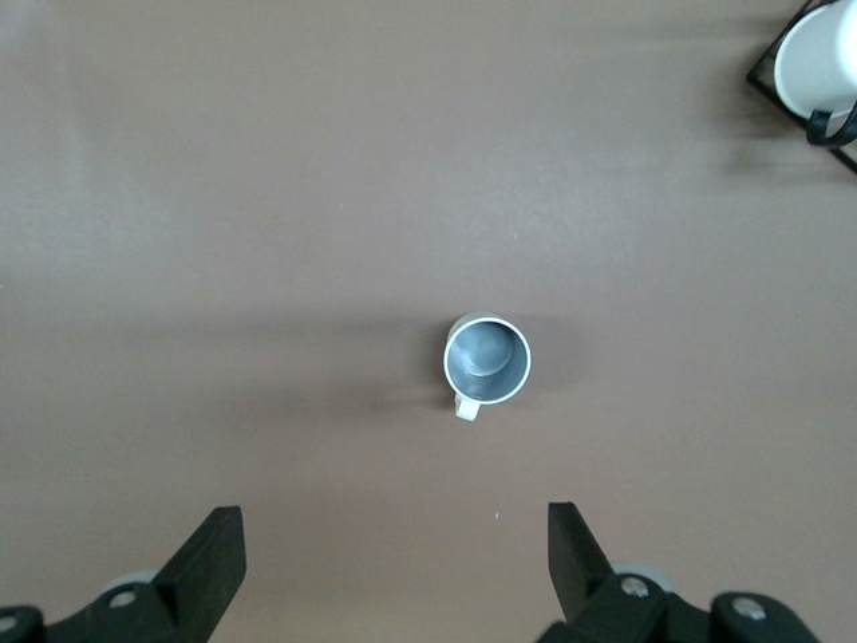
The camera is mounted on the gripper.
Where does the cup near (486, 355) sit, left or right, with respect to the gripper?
The answer is right.
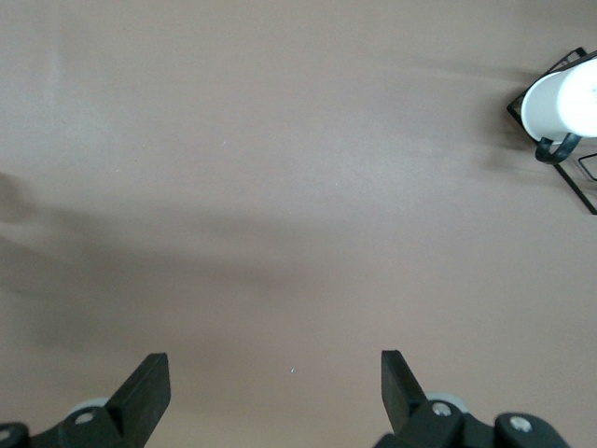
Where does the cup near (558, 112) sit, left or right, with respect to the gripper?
The answer is right.
